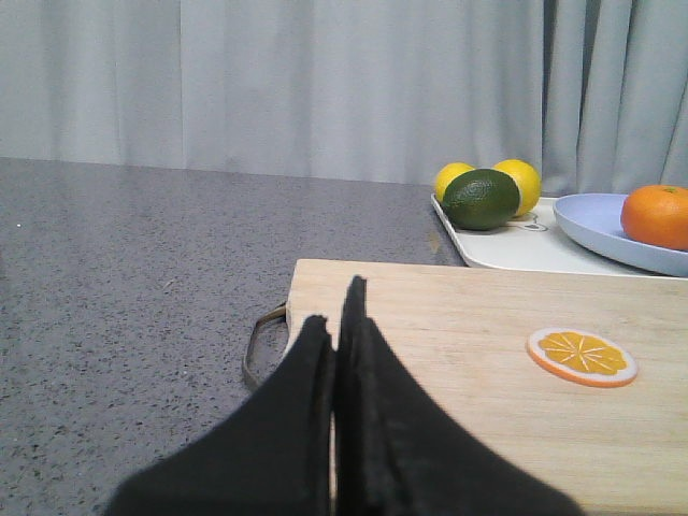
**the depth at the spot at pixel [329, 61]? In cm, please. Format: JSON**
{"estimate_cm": 71.6}

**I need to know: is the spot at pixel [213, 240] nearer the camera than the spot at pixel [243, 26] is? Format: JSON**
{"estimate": true}

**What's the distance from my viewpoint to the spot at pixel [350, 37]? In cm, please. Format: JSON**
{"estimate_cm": 70.6}

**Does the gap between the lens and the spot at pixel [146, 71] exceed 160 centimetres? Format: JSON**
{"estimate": false}

